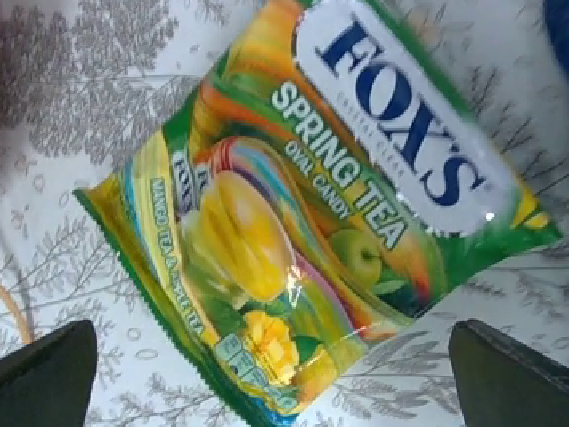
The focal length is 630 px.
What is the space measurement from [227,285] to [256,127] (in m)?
0.063

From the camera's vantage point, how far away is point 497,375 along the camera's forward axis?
117mm

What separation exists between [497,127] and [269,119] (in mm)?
88

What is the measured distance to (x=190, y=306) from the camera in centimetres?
25.7

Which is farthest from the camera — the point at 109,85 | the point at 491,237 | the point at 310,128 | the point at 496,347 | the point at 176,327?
the point at 109,85

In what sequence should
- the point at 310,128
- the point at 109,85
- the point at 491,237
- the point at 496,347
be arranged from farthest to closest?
the point at 109,85 > the point at 310,128 > the point at 491,237 > the point at 496,347

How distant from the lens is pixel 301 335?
0.777ft

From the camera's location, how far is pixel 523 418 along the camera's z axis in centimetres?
10.4

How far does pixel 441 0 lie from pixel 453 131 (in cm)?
6.1

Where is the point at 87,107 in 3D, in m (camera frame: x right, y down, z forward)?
(-0.092, -0.049, 0.294)

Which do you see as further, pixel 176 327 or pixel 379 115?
pixel 176 327

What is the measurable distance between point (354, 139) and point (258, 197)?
42 mm

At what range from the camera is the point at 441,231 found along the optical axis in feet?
0.712

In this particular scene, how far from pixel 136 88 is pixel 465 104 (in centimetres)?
14.6

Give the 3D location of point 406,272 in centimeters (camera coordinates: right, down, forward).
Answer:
(4.4, 2.1, 22.4)

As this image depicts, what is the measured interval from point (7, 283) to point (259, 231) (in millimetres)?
151

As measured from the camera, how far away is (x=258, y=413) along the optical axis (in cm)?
25.5

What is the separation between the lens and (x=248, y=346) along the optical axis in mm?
247

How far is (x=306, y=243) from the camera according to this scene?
9.29 inches

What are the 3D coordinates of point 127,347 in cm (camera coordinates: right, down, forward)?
(-7.5, 6.4, 29.3)

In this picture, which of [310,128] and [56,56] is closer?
[310,128]

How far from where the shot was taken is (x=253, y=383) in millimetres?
248

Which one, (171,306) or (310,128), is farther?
(171,306)
